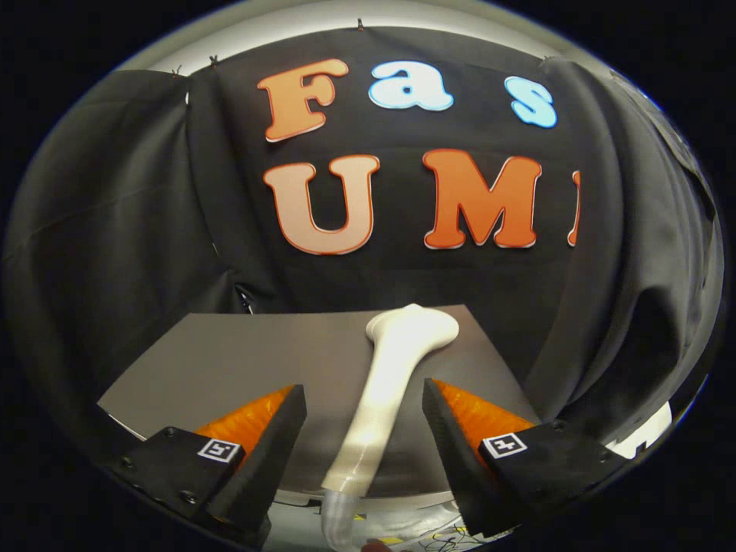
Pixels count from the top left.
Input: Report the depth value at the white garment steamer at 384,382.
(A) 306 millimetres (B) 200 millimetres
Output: (B)
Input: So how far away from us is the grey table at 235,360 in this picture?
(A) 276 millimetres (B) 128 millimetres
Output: (A)
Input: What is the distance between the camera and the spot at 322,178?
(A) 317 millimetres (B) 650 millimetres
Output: (B)
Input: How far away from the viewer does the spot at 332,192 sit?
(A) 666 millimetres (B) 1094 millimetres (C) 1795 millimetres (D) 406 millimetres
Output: (A)
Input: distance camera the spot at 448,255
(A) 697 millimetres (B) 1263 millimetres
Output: (A)
